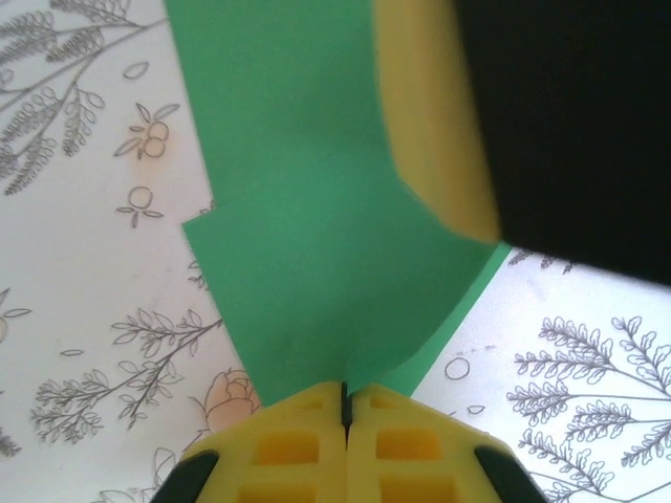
**Question:** I want to point straight at the green sheet at pixel (x=333, y=277). In my camera view, up or down?
(A) up
(B) down
**Answer:** A

**Question:** How much farther forward along the tool axis is the green sheet at pixel (x=333, y=277) than the fingertips?
(A) 2.0cm
(B) 0.9cm
**Answer:** A

**Question:** How much lateral travel brings the tool tip in line with the green sheet at pixel (x=333, y=277)? (Unit: cm)
**Answer:** Left by 0.3cm

